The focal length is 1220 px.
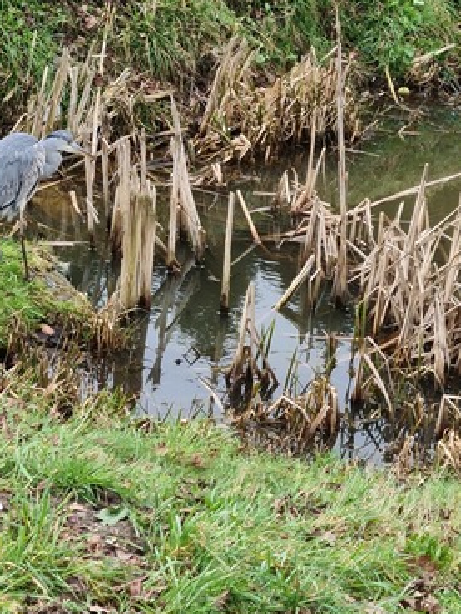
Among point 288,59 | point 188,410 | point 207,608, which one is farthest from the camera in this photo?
point 288,59

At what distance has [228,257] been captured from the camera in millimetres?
8331

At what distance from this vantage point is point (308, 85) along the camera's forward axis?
36.5ft

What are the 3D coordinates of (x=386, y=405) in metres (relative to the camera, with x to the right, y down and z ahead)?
(0.95, 0.60, 7.46)

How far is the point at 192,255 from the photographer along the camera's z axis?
9359 millimetres

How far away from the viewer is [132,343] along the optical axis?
8079mm

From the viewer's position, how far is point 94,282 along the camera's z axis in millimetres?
8911

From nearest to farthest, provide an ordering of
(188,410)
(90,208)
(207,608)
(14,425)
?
(207,608) < (14,425) < (188,410) < (90,208)

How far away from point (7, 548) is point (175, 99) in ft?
25.4

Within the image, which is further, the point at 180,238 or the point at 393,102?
the point at 393,102

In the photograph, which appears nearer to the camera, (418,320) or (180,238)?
(418,320)

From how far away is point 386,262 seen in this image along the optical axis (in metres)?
7.91

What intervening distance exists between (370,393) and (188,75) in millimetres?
5070

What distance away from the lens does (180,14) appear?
1173 centimetres

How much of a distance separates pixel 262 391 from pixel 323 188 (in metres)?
3.86

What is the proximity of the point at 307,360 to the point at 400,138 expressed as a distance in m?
4.80

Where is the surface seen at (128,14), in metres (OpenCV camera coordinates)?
(-0.96, -2.78, 11.60)

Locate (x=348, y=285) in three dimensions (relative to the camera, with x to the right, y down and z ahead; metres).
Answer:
(0.85, -0.16, 8.92)

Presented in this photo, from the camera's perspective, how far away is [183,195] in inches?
353

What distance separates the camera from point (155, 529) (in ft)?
15.1

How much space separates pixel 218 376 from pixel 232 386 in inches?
9.0

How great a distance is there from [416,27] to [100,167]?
4.90 meters

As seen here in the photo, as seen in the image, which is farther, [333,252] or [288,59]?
[288,59]
